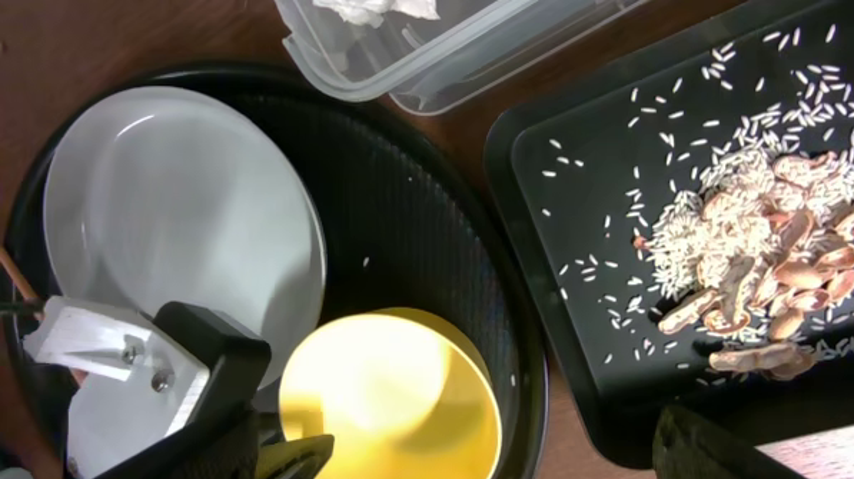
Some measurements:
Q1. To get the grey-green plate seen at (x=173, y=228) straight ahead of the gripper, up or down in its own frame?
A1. down

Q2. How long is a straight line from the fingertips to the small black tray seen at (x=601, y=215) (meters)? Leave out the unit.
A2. 0.174

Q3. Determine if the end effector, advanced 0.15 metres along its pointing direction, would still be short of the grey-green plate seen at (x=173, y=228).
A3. yes

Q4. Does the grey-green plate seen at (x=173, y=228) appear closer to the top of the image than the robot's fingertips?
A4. yes

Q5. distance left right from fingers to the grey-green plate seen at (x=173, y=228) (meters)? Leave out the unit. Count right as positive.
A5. -0.178

